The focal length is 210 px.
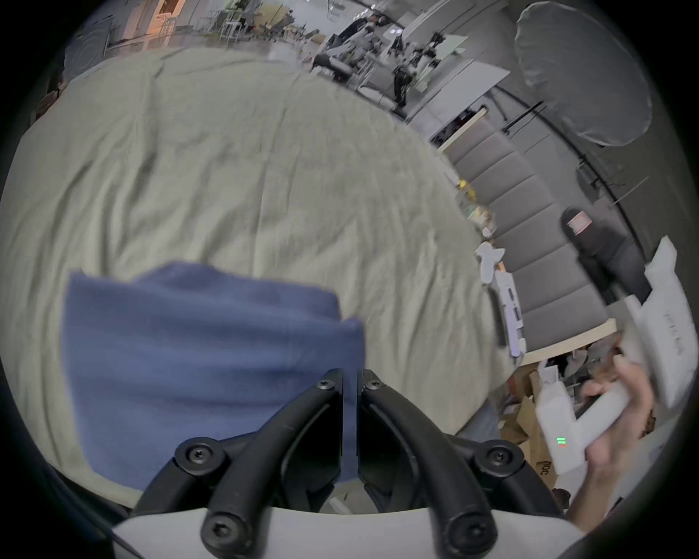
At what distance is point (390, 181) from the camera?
15.61 inches

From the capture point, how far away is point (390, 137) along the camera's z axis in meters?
0.550

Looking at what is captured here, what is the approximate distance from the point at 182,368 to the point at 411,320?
25.5 centimetres

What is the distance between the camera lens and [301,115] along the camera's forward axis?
1.067ft

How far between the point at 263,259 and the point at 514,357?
691 millimetres

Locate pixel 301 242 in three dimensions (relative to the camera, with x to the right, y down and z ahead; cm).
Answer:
(-5.1, -4.0, 21.3)

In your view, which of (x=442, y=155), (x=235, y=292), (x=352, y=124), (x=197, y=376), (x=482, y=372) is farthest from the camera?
(x=442, y=155)

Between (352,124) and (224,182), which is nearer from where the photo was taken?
(224,182)

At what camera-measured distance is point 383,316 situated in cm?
23.8

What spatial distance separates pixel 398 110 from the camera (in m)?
1.954

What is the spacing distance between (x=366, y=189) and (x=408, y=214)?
0.334 feet

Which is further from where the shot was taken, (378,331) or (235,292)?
(378,331)

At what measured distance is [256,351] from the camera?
0.469ft

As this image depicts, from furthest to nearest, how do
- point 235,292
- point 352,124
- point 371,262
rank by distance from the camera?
point 352,124 → point 371,262 → point 235,292

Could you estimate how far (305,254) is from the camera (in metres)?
0.210

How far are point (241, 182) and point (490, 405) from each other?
0.560 meters

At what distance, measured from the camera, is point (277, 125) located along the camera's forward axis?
27.2 cm

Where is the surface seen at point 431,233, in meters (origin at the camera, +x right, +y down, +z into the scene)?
(0.170, -0.097, 0.403)

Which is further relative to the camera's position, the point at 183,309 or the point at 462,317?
the point at 462,317

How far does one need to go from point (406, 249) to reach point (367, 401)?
0.275 meters

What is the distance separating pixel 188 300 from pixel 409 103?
13.864ft

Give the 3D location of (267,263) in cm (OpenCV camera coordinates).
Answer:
(-7.7, -1.6, 18.2)

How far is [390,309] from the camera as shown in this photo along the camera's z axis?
0.249m
